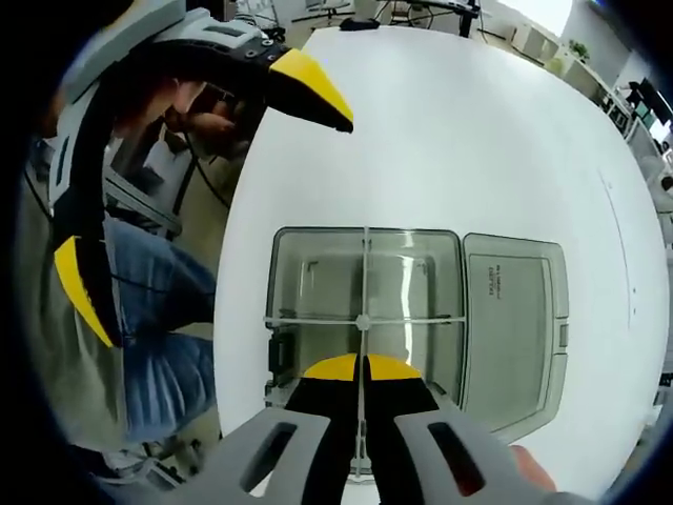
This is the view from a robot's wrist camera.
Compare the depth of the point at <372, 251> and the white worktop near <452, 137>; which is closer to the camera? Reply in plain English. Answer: Of the white worktop near <452, 137> and the point at <372, 251>, the one nearer the lens is the point at <372, 251>.
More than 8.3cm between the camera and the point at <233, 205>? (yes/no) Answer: Yes
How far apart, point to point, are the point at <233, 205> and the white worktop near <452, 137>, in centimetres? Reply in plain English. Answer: Between the point at <233, 205> and the white worktop near <452, 137>, the distance is 24.7cm.
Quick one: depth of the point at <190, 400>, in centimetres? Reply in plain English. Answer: The point at <190, 400> is at a depth of 23.6cm.
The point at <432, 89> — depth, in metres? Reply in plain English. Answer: The camera is separated from the point at <432, 89> by 0.233m.
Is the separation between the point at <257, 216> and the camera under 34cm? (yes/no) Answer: Yes
